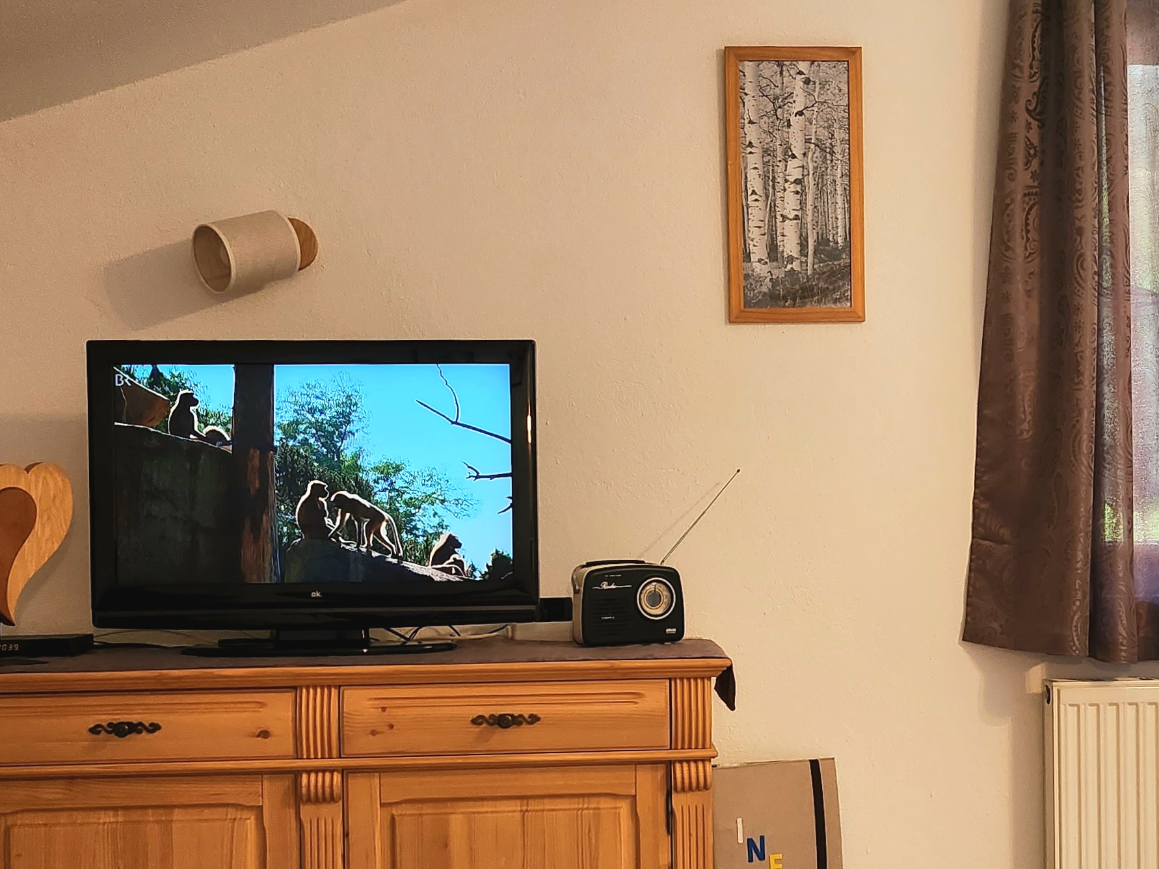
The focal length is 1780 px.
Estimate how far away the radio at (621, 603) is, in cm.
348.6
